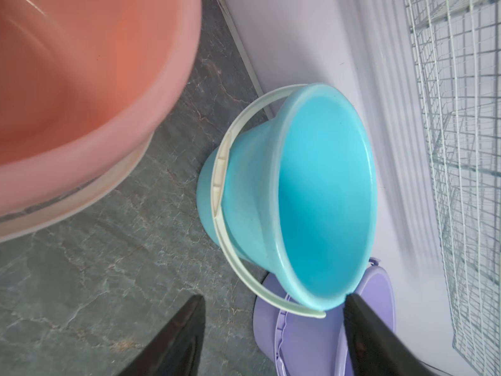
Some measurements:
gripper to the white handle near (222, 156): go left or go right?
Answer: left
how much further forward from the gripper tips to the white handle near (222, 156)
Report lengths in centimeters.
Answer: 14.2 cm ahead.
